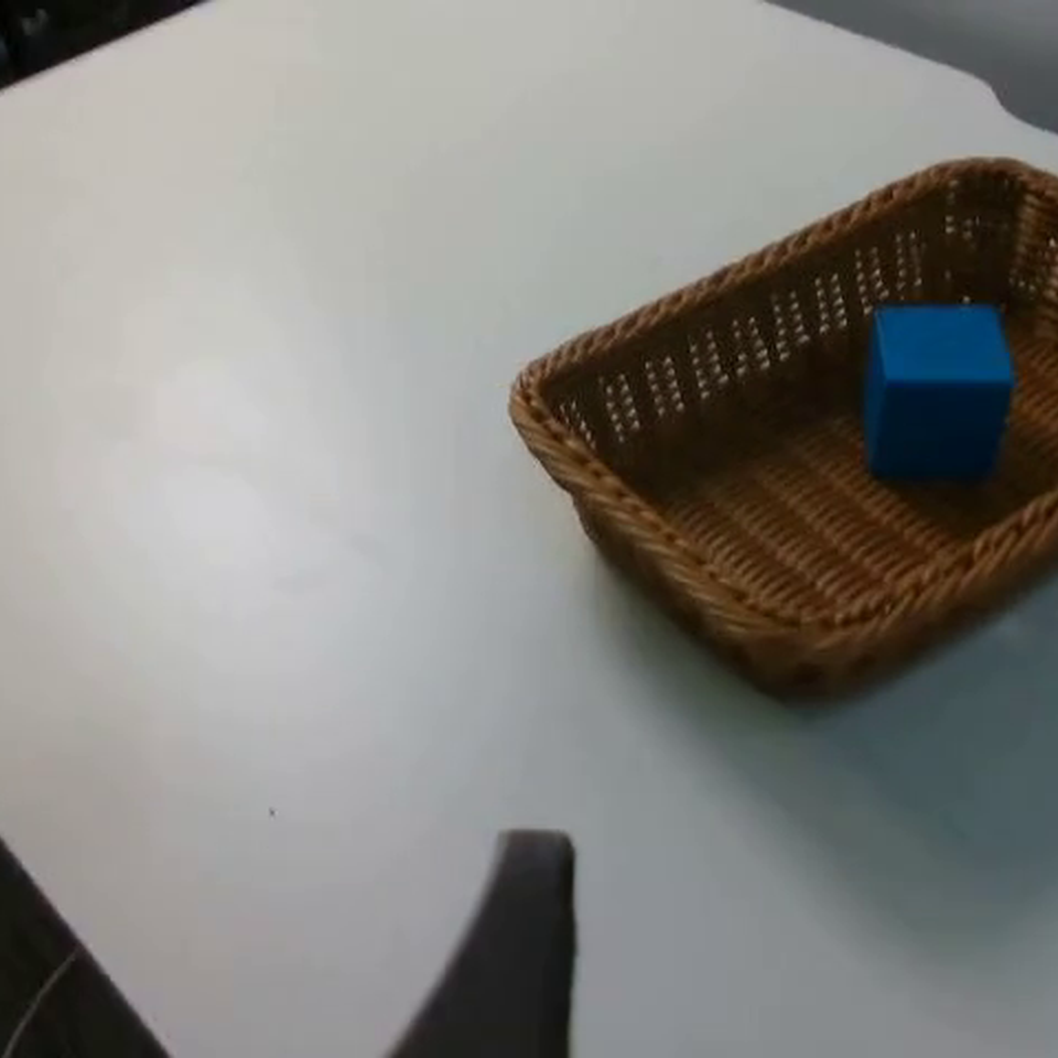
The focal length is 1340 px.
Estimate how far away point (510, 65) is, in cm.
88.0
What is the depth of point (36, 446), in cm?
64.6
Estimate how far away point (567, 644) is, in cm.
53.8
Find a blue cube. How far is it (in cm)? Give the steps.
Location: (940, 384)
Endpoints: (938, 307), (938, 479)
Apparent span = 479 - 307 = 172 px
Real span ≈ 7.1 cm
Depth = focal length * real span / apparent span = 1340 * 7.1 / 172 = 55.3 cm
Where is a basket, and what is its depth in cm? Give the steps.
Location: (695, 424)
Endpoints: (810, 228), (996, 601)
Apparent span = sqrt((996 - 810)^2 + (601 - 228)^2) = 417 px
Real span ≈ 18.9 cm
Depth = focal length * real span / apparent span = 1340 * 18.9 / 417 = 60.7 cm
